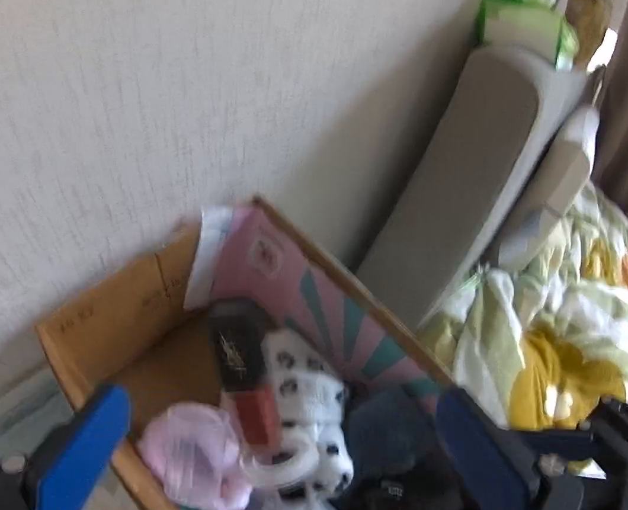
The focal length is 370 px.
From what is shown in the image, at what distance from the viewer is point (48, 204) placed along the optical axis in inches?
5.17

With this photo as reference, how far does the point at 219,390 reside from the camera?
0.790 feet

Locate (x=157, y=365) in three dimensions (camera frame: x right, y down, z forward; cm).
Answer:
(-11.4, 7.9, 23.9)

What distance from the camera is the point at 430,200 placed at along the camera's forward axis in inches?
13.81

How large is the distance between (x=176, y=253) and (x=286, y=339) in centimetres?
9.5

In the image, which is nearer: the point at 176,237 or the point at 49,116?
the point at 49,116

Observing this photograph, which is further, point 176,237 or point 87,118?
point 176,237

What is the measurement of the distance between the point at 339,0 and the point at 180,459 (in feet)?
0.869

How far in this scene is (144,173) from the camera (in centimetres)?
17.0

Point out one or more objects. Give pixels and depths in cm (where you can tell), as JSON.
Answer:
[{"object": "cardboard box", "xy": [94, 346], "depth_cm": 18.8}, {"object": "black-capped red case", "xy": [239, 370]}]

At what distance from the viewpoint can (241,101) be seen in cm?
18.9

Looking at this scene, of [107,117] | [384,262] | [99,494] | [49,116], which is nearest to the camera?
[49,116]

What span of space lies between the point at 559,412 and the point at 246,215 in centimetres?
48.6

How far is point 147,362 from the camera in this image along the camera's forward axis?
0.238 meters

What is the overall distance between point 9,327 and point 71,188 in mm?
89

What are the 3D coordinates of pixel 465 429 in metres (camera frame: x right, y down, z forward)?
(0.039, 0.042, 0.077)

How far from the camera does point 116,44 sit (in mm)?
111

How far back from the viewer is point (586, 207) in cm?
52.7
